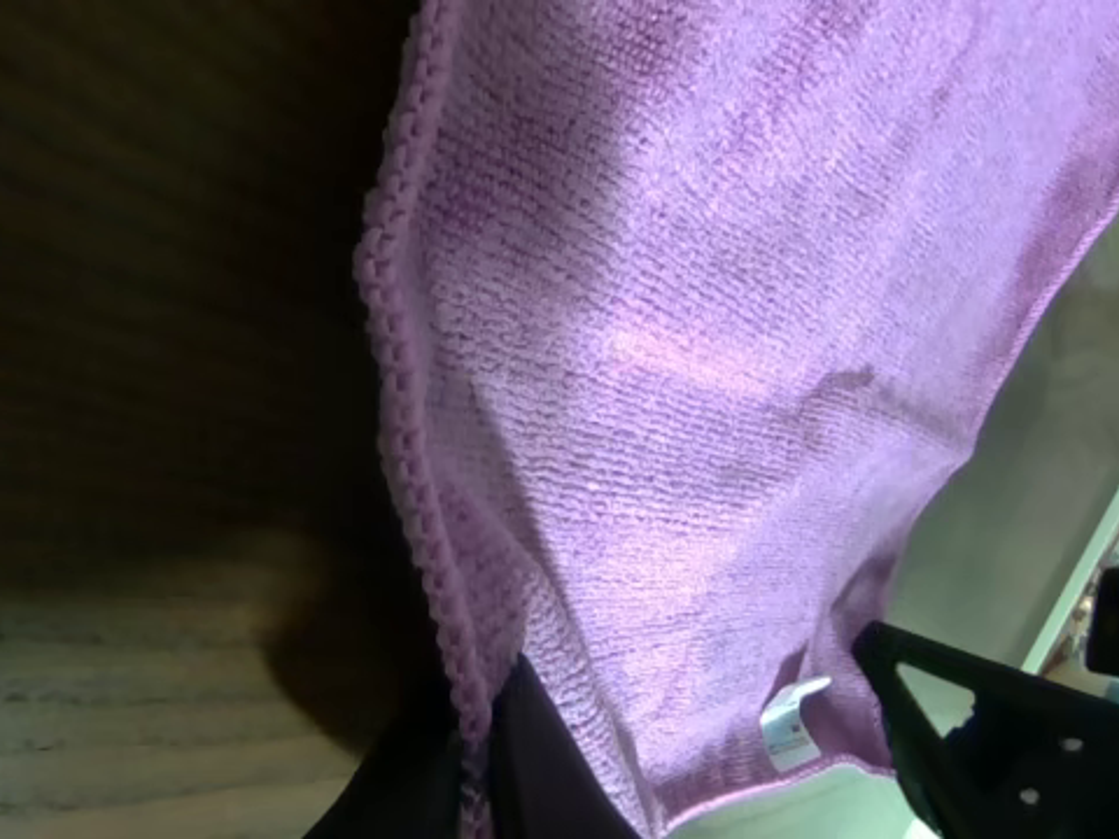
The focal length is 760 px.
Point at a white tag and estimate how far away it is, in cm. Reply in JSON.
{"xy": [793, 749], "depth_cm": 27.7}
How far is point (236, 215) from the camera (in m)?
0.083
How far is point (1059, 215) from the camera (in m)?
0.254
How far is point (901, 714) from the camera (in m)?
0.258
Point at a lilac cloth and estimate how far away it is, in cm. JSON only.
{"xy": [740, 210], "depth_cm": 13.9}
